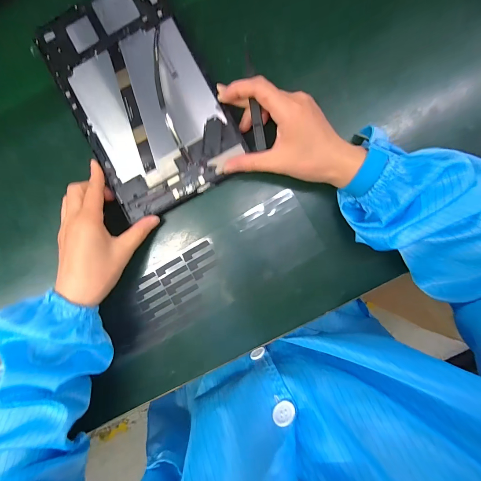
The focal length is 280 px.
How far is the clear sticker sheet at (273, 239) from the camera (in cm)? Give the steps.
Opposite edges: (246, 262), (312, 224)
Actual span ≈ 8.8 cm
Apparent span = √((312 − 246)² + (262 − 224)²) = 76 px
Depth = focal length × actual span ÷ apparent span = 280 × 8.8 ÷ 76 = 32.4 cm
